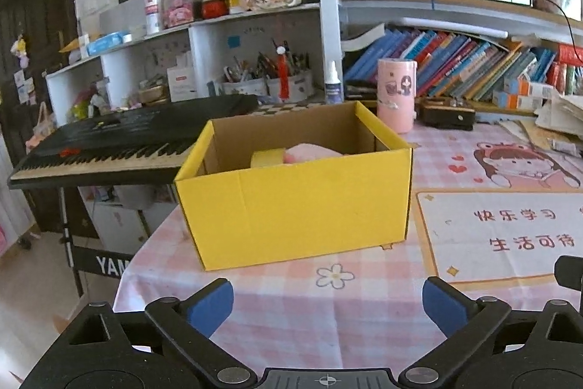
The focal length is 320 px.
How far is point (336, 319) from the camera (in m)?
0.32
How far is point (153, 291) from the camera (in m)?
0.35
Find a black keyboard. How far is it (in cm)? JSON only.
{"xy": [113, 143], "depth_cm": 72.8}
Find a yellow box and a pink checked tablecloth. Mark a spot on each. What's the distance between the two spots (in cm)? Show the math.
Yellow box: at (296, 203), depth ≈ 31.6 cm
Pink checked tablecloth: at (284, 319), depth ≈ 32.6 cm
Gap in the image plane ≈ 12.5 cm
Depth gap = 32.6 - 31.6 = 1.0 cm
Distance = sqrt(gap in the image plane^2 + depth gap^2) = sqrt(12.5^2 + 1.0^2) = 12.5 cm
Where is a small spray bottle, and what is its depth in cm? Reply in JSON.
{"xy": [333, 84], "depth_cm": 64.3}
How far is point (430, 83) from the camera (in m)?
0.81
